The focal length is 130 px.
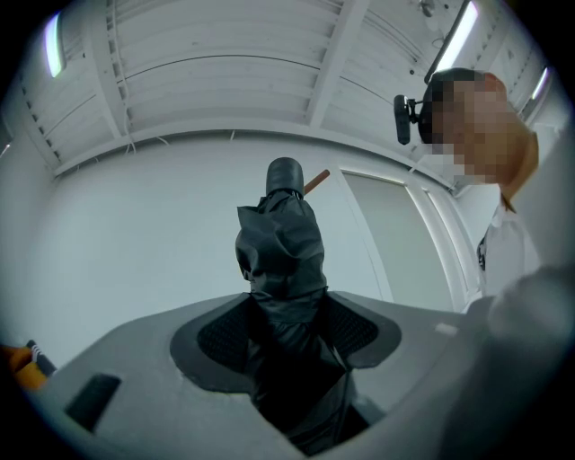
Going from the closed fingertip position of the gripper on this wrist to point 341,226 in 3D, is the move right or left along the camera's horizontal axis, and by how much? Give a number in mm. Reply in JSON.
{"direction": "right", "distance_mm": 345}

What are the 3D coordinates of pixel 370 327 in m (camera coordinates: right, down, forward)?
(0.036, 0.044, 0.046)

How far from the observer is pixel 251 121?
97.1cm

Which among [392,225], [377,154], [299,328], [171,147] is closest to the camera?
[299,328]

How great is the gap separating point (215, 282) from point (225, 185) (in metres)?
0.60

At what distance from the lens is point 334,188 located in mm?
1030

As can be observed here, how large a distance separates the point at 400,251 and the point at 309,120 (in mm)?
1497

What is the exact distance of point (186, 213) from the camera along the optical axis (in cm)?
67.4

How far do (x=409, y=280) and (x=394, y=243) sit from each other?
0.37 metres

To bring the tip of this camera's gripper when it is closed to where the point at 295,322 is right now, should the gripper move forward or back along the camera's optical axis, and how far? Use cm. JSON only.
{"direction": "back", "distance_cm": 3.4}

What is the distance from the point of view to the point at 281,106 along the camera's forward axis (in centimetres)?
102.6

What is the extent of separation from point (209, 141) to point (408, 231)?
7.414 feet

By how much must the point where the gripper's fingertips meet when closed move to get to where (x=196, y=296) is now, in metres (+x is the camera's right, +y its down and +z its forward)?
(-0.413, 0.254, 0.387)

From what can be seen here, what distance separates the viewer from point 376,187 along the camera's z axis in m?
1.48

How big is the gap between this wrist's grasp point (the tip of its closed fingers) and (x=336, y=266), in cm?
67.3

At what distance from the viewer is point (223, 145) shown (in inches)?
40.27

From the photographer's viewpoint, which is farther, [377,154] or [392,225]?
[377,154]

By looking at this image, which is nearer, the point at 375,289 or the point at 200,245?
the point at 200,245

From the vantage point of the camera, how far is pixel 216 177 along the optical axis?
0.84 meters

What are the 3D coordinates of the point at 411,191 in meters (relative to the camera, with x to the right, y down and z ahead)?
(2.023, -0.590, 1.723)

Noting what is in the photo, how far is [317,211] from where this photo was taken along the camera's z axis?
0.87 m

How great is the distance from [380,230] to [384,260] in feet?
0.96

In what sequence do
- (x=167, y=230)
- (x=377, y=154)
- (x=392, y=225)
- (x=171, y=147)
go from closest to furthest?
1. (x=167, y=230)
2. (x=171, y=147)
3. (x=392, y=225)
4. (x=377, y=154)

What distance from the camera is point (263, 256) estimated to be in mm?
79

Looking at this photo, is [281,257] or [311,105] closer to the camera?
[281,257]

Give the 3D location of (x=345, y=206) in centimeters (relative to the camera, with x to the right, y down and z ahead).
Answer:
(42.7, -16.1, 95.6)

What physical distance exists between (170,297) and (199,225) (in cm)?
38.8
